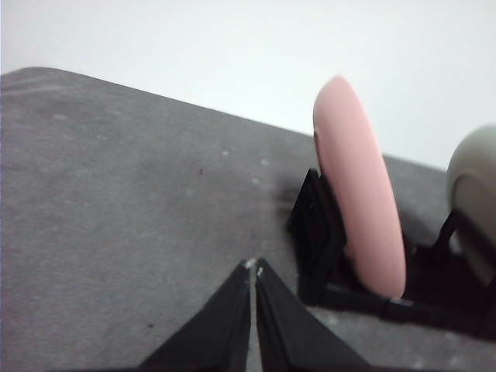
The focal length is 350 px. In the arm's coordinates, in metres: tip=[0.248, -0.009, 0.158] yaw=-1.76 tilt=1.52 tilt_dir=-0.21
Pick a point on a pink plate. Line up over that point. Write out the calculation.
Pink plate: pixel (356, 205)
Going straight down, the gripper lands: below the picture
Offset right in the picture ≈ 0.077 m
Offset up in the picture ≈ 0.115 m
Picture right, in the arm's axes = (cos(yaw), sin(yaw)) = (cos(-1.76), sin(-1.76)) = (-0.188, -0.982)
Picture up, in the arm's axes = (-sin(yaw), cos(yaw)) = (0.982, -0.188)
Move = offset right × picture right + offset up × picture up = 0.077 × (-0.188, -0.982) + 0.115 × (0.982, -0.188) = (0.098, -0.097) m
Goal = tip + move = (0.248, -0.009) + (0.098, -0.097) = (0.346, -0.106) m
Distance to move = √(0.098² + (-0.097)²) = 0.138 m
Lined up before moving (within 0.02 m)? 0.138 ≥ 0.02, so no
